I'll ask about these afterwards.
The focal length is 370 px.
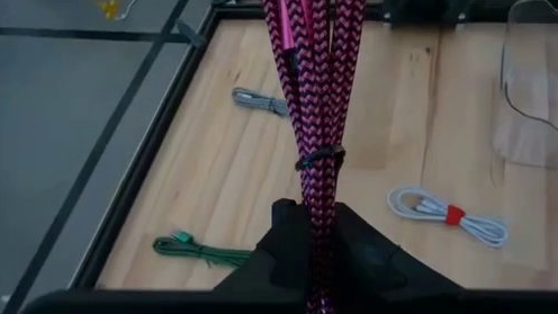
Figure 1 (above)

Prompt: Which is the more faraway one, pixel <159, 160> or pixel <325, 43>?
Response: The more distant is pixel <159, 160>.

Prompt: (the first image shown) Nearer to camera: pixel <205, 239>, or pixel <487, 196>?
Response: Pixel <487, 196> is closer to the camera.

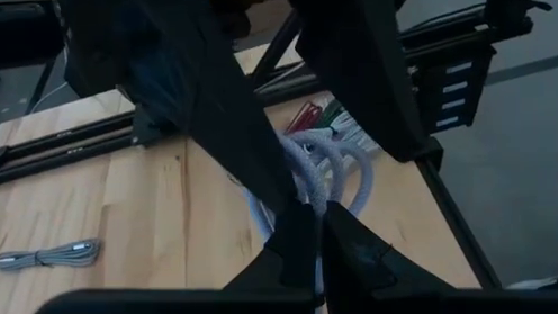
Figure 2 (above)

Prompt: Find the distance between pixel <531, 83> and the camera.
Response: The depth is 166.4 cm.

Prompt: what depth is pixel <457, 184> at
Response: Its depth is about 142.3 cm.

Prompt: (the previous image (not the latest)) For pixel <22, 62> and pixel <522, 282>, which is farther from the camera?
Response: Pixel <22, 62> is the more distant one.

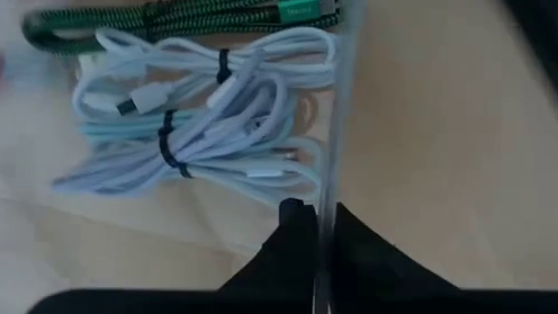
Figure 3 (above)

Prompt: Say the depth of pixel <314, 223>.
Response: 9.0 cm, roughly.

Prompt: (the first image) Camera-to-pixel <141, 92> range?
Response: About 195.1 cm.

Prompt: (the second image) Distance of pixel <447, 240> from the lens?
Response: Looks like 42.6 cm.

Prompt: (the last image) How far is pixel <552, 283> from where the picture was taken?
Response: It's about 17.7 cm away.

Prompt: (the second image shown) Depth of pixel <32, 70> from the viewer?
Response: It's roughly 285.0 cm from the lens.

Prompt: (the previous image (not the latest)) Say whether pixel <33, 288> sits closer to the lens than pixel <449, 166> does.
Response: Yep.

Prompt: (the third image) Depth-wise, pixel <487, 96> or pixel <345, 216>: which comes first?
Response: It's pixel <345, 216>.

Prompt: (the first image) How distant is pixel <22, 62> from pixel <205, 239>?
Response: I get 255.8 cm.

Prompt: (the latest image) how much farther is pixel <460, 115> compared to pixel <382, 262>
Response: The gap is 10.8 cm.

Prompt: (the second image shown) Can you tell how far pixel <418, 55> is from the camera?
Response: About 62.0 cm.

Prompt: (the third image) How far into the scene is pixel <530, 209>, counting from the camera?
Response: About 17.8 cm from the camera.

